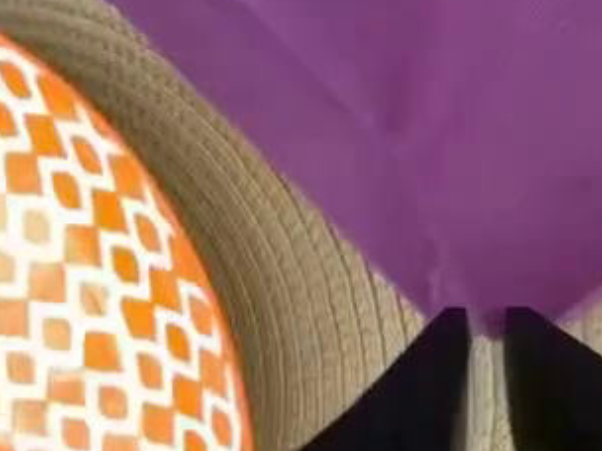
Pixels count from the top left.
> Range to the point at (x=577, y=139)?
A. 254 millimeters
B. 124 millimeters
B
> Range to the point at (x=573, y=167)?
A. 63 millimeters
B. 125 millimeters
B
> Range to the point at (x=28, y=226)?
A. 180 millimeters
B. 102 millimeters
A
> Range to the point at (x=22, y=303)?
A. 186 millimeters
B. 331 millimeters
A
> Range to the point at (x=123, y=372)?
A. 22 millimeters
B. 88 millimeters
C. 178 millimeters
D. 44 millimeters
C
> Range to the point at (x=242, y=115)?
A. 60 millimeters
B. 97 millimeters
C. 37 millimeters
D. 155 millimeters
D
